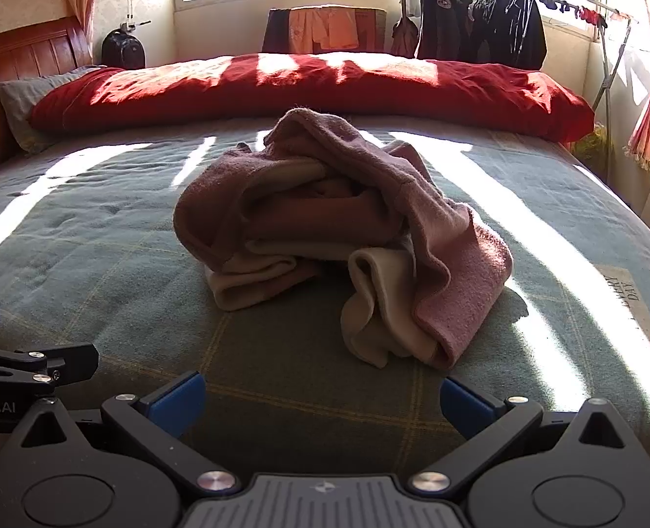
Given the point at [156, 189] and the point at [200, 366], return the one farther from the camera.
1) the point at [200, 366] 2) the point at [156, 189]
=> 2
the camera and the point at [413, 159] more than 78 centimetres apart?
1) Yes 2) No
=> 2
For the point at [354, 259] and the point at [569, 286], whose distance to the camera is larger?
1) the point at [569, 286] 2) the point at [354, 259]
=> 1
